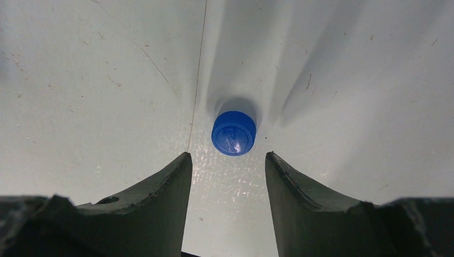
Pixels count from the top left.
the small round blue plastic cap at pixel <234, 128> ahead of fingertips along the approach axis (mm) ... 13
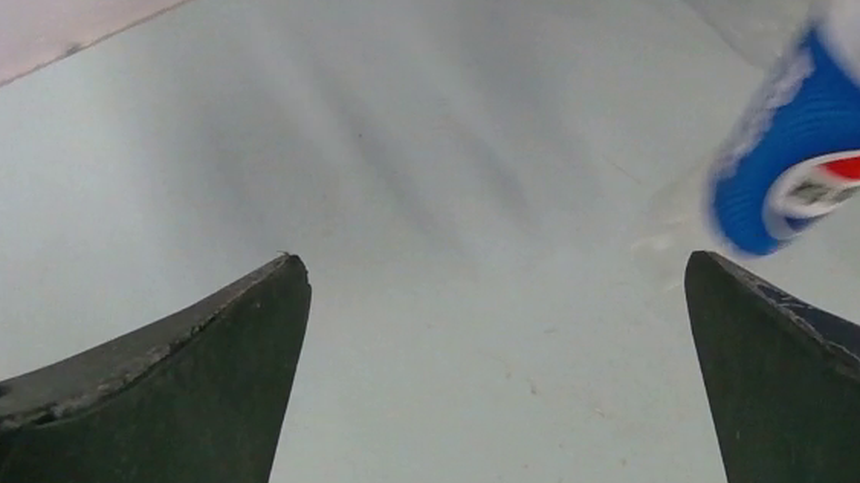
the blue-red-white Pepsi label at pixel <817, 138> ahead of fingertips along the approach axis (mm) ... 57
